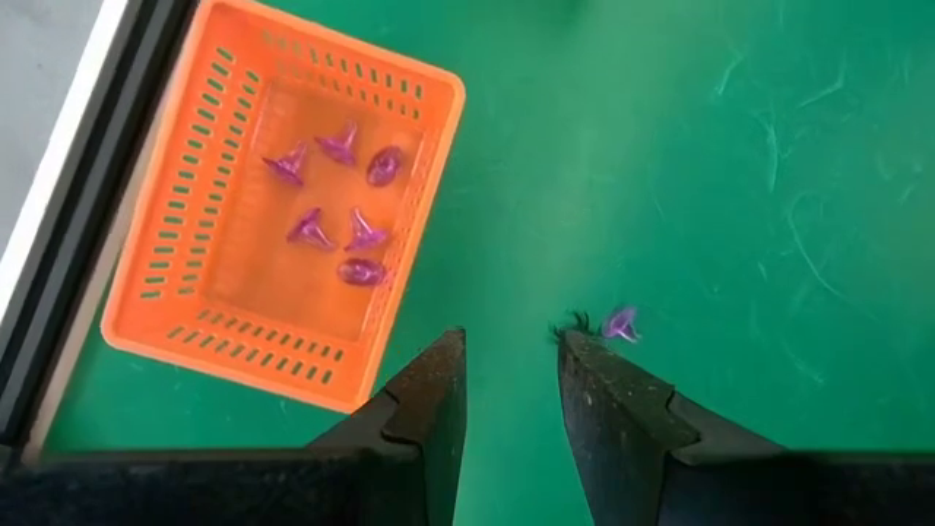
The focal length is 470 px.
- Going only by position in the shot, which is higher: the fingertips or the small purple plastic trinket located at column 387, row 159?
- In the shot, the small purple plastic trinket located at column 387, row 159 appears higher than the fingertips.
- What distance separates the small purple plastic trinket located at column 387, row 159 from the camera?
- 24.6 centimetres or so.
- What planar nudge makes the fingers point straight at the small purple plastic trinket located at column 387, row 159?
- That's 5.4 centimetres to the left and 2.4 centimetres up.
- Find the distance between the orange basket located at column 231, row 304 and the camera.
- 24.7 centimetres.
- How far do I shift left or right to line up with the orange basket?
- That's 13.6 centimetres to the left.
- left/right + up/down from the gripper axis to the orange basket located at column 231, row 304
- The alignment correction needed for the orange basket located at column 231, row 304 in the gripper's frame is 13.6 centimetres to the left and 4.7 centimetres down.
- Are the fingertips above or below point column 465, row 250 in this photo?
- In the photo, the fingertips are below point column 465, row 250.
